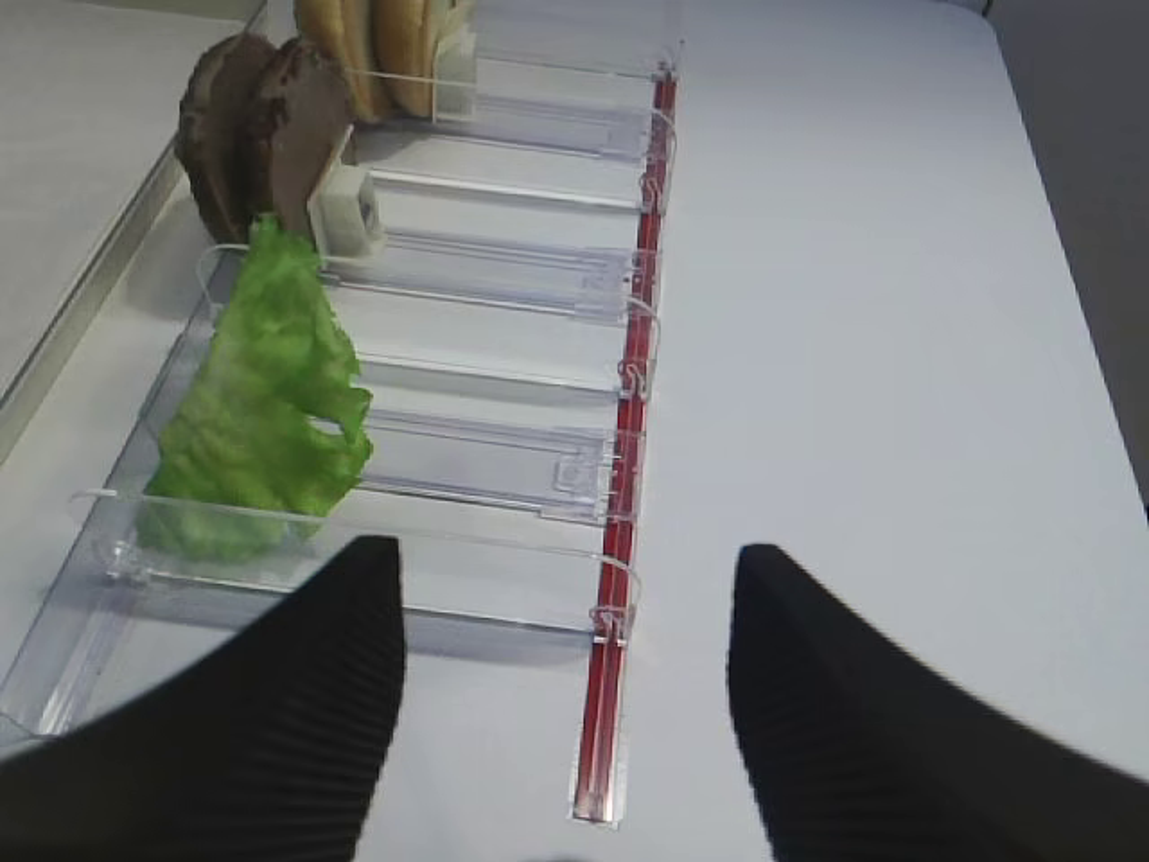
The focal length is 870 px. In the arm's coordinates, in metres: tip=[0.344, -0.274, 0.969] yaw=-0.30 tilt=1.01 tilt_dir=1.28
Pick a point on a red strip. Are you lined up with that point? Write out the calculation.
Red strip: at (607, 656)
Spot straight below the gripper: (575, 831)
Error right in the picture ≈ 0.011 m
Error up in the picture ≈ 0.053 m
Picture right, in the arm's axes = (cos(yaw), sin(yaw)) = (cos(-0.30), sin(-0.30)) = (0.955, -0.296)
Picture up, in the arm's axes = (-sin(yaw), cos(yaw)) = (0.296, 0.955)
Move = error right * picture right + error up * picture up = 0.011 * (0.955, -0.296) + 0.053 * (0.296, 0.955) = (0.026, 0.047) m
New position = tip + move = (0.344, -0.274) + (0.026, 0.047) = (0.370, -0.227) m
Distance to move = sqrt(0.026^2 + 0.047^2) = 0.054 m
Lined up (within 0.02 m)? 0.054 >= 0.02, so no
